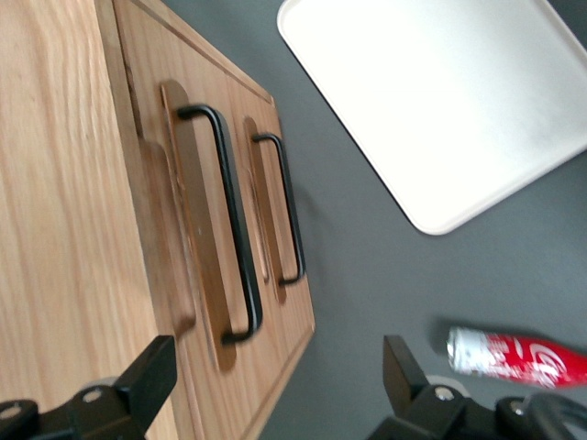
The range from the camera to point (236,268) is twenty-nine centimetres.
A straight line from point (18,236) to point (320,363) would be forty-three centimetres long.
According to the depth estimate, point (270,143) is forty-three centimetres from the camera.
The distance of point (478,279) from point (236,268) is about thirty-four centimetres.
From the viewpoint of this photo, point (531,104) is forty-four centimetres away.
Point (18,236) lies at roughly twenty-two centimetres from the camera.
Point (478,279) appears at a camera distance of forty-seven centimetres.
